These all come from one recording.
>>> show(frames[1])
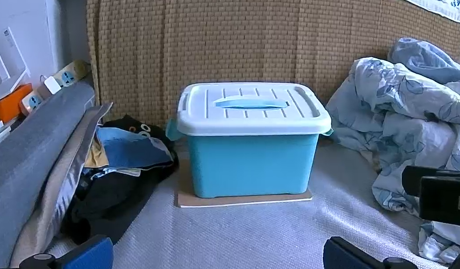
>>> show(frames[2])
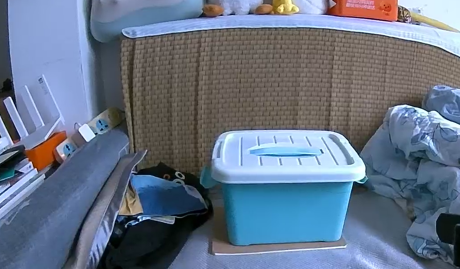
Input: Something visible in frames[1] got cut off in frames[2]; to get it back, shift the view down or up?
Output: down
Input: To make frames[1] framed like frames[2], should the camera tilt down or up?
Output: up
